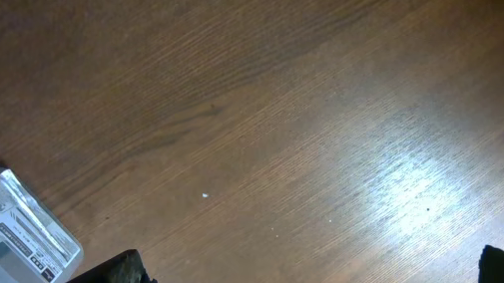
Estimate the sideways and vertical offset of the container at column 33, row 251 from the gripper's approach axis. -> 7.9 in to the left, 3.9 in down.
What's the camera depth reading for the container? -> ~9.5 in.
